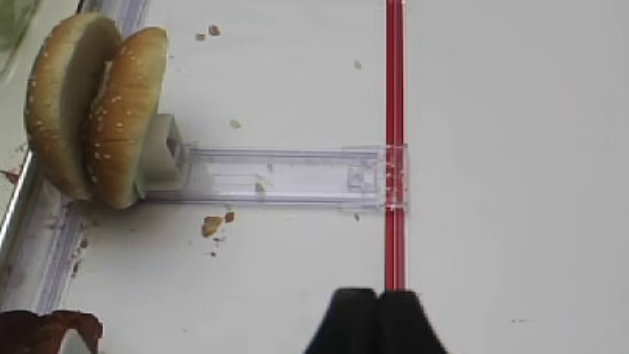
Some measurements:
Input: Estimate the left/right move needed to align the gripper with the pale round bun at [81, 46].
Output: left by 13.1 centimetres
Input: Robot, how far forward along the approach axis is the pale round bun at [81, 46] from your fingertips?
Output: 23.1 centimetres
